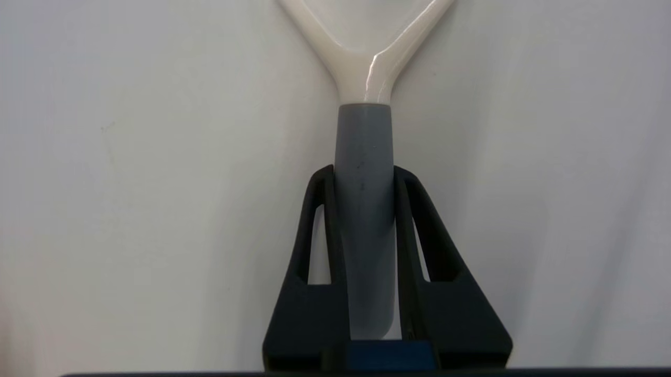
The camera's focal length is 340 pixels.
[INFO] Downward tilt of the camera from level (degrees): 82
